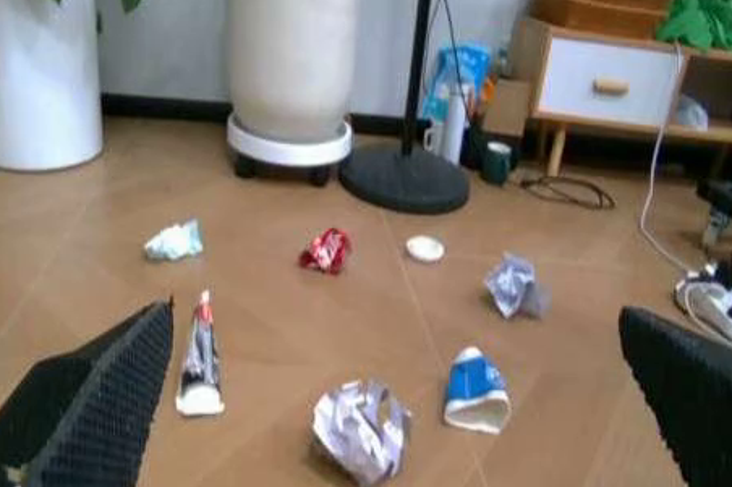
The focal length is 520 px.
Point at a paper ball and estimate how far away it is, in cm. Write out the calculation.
Position in the image: (358, 429)
Edges: (333, 459), (394, 398)
Size in the image = sqrt((394 - 333)**2 + (459 - 398)**2) = 86 px
True size ~ 12.1 cm
Depth = focal length * true size / size in the image = 520 * 12.1 / 86 = 73.2 cm
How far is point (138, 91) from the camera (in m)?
1.920
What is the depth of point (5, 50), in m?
1.340
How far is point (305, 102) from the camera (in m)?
1.470
